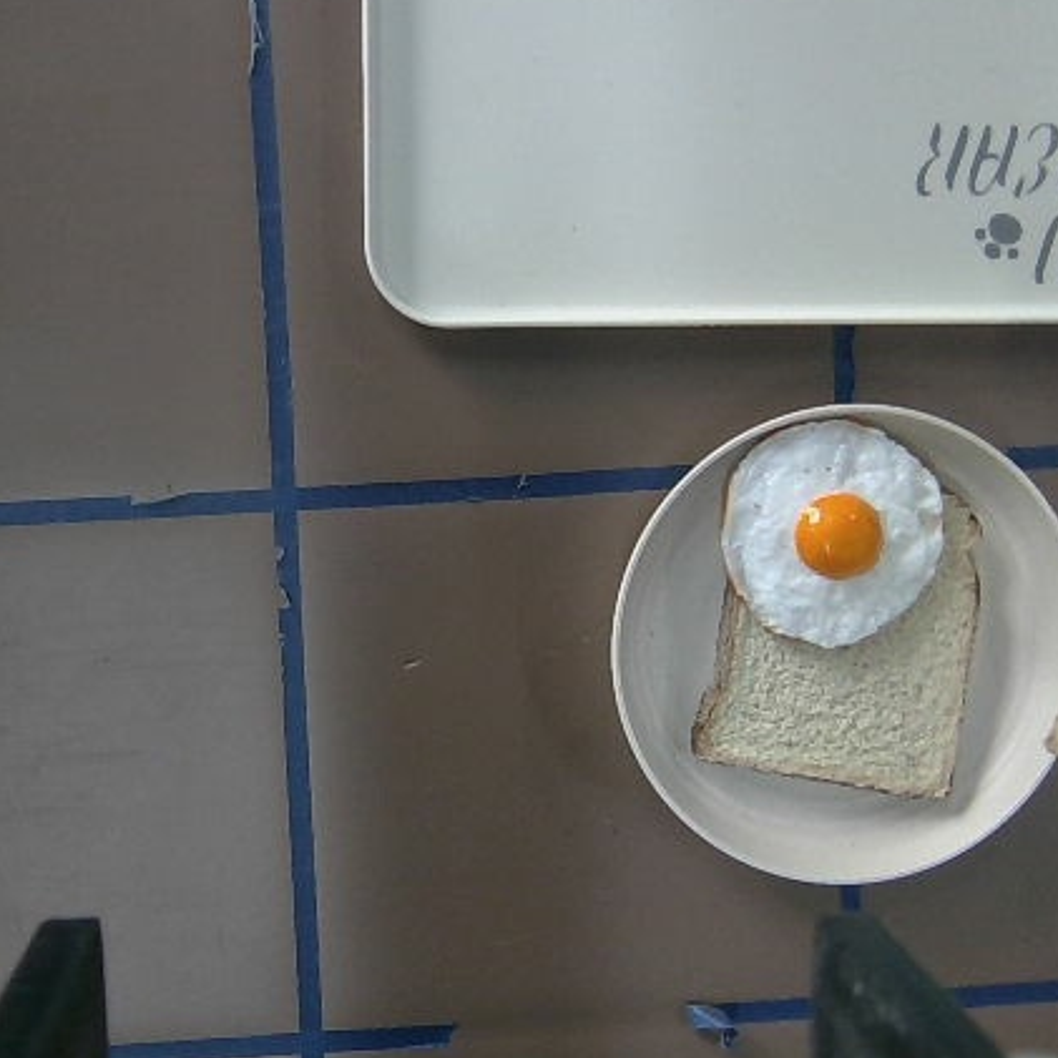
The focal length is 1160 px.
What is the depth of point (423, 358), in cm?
49.0
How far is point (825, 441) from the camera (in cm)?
47.2
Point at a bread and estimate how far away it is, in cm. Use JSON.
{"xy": [863, 714], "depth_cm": 48.8}
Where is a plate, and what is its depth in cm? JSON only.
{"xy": [795, 828], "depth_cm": 49.9}
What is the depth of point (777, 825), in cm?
49.9
